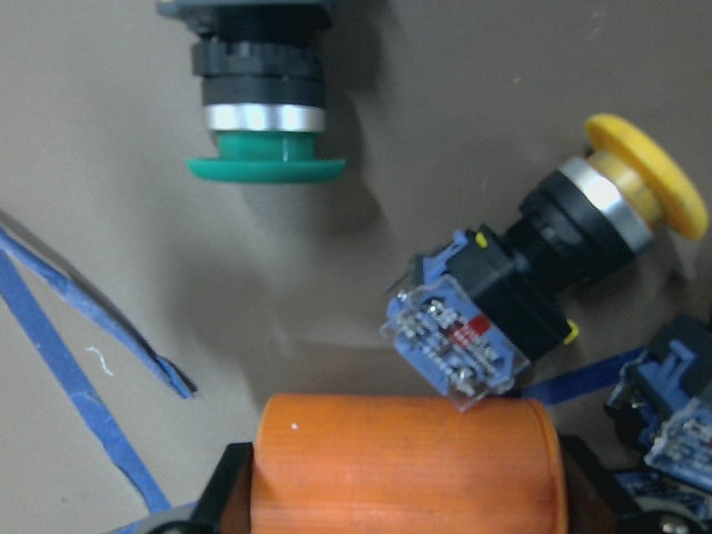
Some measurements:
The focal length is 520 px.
Estimate how far from the lens the orange cylinder near (x=406, y=457) is. In cm, please. Format: JSON
Answer: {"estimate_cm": 12.8}
Estimate how far from the lens point (x=322, y=401) is. In cm, please. Format: JSON
Answer: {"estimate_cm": 14.3}
Estimate how far from the lens the yellow button near (x=557, y=256) is. In cm, please. Format: JSON
Answer: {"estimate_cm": 12.4}
Estimate how far from the lens point (x=306, y=417) is. In cm, please. Format: JSON
Answer: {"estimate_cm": 13.6}
Estimate how far from the lens point (x=112, y=443) is. In cm, please. Format: JSON
Answer: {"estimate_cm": 17.8}
Estimate how far from the lens point (x=148, y=426) is. In cm, please. Format: JSON
Answer: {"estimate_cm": 17.5}
how far away is point (x=496, y=105) from the camera in this shot
In cm, please. Format: JSON
Answer: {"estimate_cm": 14.1}
How far do you reckon point (x=496, y=105) is from point (x=306, y=417) (cm)? Format: JSON
Answer: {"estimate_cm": 9.9}
